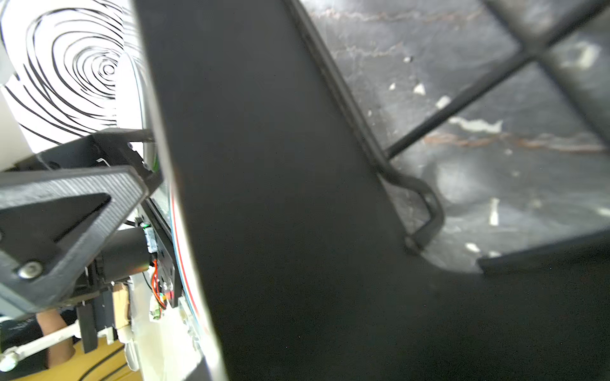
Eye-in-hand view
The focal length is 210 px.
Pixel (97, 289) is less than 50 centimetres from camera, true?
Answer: yes
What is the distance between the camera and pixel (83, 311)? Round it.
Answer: 56 centimetres
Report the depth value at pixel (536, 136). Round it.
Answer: 5 centimetres
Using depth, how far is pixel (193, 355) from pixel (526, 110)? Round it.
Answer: 34 centimetres
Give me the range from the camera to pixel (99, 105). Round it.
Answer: 46 centimetres
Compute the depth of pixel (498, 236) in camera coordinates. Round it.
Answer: 6 centimetres
